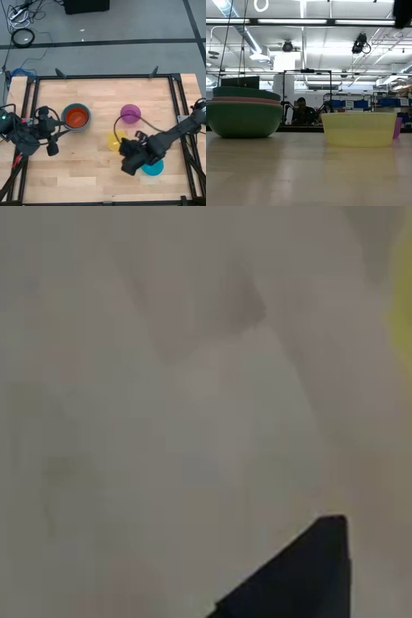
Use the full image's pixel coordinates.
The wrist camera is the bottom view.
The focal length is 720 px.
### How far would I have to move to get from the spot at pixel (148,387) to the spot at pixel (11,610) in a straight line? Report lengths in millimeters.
That's roughly 97 millimeters.

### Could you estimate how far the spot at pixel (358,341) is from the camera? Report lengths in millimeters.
Around 263 millimeters.

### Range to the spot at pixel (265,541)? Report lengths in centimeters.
It's about 26.6 centimeters away.

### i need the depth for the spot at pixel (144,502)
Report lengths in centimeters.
Looks like 27.6 centimeters.

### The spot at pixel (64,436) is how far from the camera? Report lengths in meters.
The depth is 0.283 meters.

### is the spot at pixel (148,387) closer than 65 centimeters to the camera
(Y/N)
Y.

